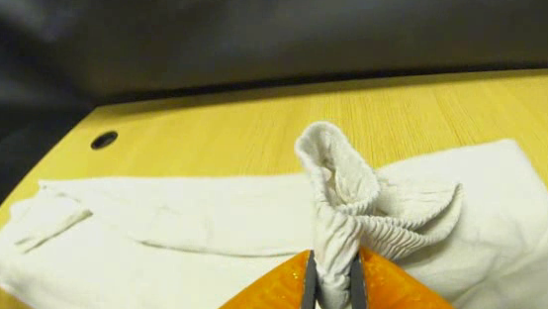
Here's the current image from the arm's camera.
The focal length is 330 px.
Question: please estimate depth for the spot at pixel (412, 142)
Use inches. Round it. Use a full sentence.
Answer: The photo places the spot at pixel (412, 142) at a depth of 13 inches.

Question: What's the distance from my viewpoint to the spot at pixel (231, 70)? Use inches. Round it. Use a full sentence.
Answer: The estimated depth of the spot at pixel (231, 70) from the camera is 20 inches.

Question: For the log: distance between the spot at pixel (110, 232) and the spot at pixel (387, 3)? Use inches. Round it. Use a full sentence.
Answer: The spot at pixel (110, 232) and the spot at pixel (387, 3) sit about 19 inches from each other.

Question: which is nearer, the spot at pixel (110, 232) or the spot at pixel (189, 10)
Use a full sentence.
Answer: Weighing the spot at pixel (110, 232) against the spot at pixel (189, 10) for camera distance, the nearer is the spot at pixel (110, 232).

Question: Checking: how far is the spot at pixel (387, 3) from my camera right now? Use inches. Round it. Use a full sentence.
Answer: The spot at pixel (387, 3) has a depth from the camera of 15 inches.

Question: Is the spot at pixel (488, 165) more than 5 inches from where the picture was taken?
Answer: Yep

